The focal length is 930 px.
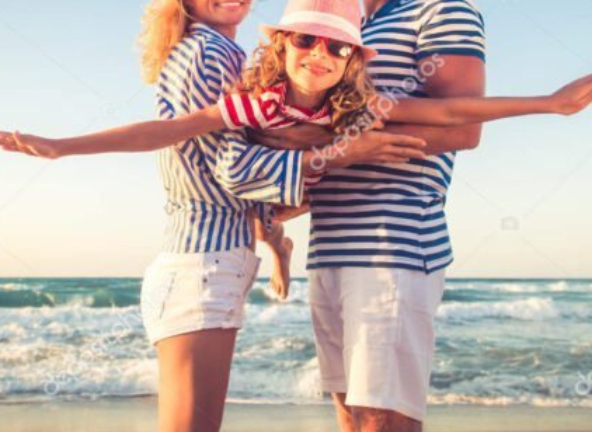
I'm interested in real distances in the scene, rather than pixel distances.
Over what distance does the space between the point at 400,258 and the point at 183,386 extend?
76cm

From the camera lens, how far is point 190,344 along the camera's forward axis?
286 centimetres

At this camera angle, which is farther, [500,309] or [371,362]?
[500,309]

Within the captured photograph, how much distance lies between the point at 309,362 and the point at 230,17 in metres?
7.09

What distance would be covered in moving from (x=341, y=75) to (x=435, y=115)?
0.32 meters

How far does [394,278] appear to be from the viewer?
2819mm

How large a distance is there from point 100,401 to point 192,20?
589 cm

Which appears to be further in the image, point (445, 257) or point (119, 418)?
point (119, 418)

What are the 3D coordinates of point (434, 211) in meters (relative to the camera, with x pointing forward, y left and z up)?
(3.00, -0.45, 0.02)

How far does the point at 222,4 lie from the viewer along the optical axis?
124 inches

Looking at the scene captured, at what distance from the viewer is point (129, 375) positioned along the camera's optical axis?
9.27 m

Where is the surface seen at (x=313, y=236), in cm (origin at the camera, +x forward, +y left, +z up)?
(305, -6, -7)

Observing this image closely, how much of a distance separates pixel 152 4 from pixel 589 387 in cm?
747

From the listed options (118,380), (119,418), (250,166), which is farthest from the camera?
(118,380)

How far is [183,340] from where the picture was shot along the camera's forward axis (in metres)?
2.86

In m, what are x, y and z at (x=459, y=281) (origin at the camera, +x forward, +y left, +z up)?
(18.54, -3.26, -1.30)

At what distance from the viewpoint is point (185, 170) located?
296cm

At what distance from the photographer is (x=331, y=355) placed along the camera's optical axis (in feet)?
9.99

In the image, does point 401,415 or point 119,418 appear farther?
point 119,418

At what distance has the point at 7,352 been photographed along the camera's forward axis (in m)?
11.0

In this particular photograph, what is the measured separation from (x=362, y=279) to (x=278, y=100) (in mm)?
604

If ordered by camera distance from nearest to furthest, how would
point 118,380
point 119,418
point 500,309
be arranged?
point 119,418 → point 118,380 → point 500,309

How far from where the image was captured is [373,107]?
112 inches
